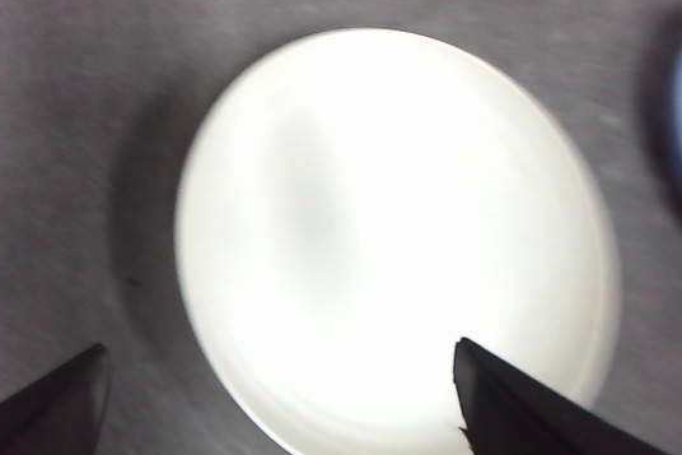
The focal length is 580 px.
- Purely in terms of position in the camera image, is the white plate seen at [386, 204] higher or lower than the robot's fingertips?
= higher
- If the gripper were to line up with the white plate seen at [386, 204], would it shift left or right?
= right
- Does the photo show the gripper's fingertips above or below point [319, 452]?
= above
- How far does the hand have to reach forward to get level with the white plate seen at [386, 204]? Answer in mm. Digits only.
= 161
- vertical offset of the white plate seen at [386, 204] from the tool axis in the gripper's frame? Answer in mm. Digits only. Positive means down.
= 21
